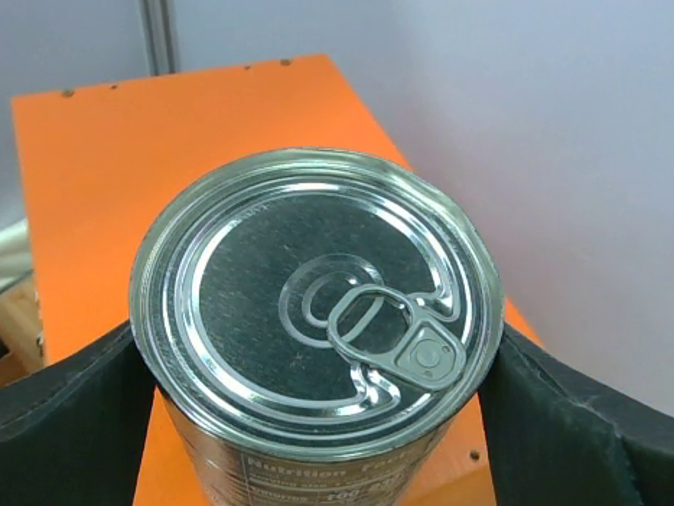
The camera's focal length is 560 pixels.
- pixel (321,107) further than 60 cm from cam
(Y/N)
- N
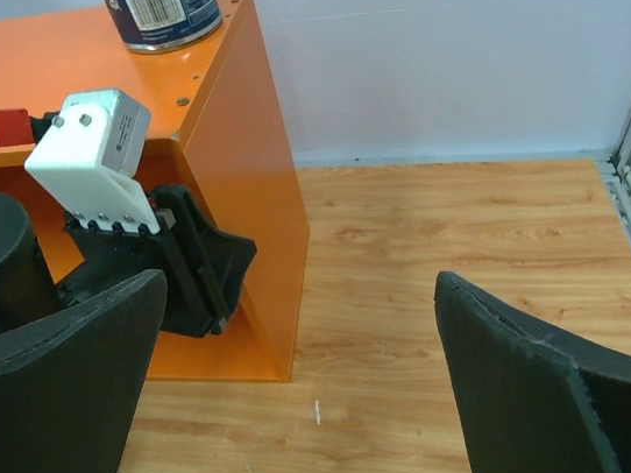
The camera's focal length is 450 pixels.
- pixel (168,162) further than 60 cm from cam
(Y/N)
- N
